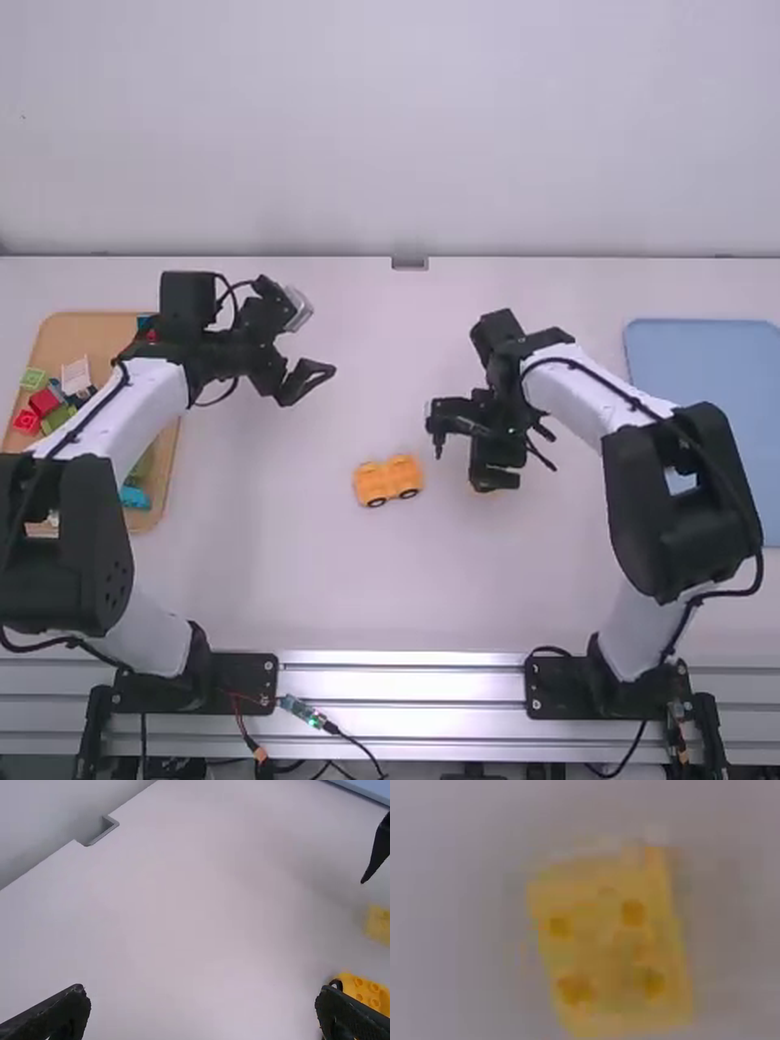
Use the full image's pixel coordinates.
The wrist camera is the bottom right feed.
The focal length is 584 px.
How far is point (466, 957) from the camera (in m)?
0.16
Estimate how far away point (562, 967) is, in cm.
13.3
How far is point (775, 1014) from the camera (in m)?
0.15
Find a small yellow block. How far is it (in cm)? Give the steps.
Location: (608, 942)
Endpoints: (593, 853), (626, 1035)
Apparent size = sqrt((626 - 593)^2 + (1035 - 853)^2) = 185 px
True size: about 4.4 cm
Depth = focal length * true size / apparent size = 584 * 4.4 / 185 = 13.9 cm
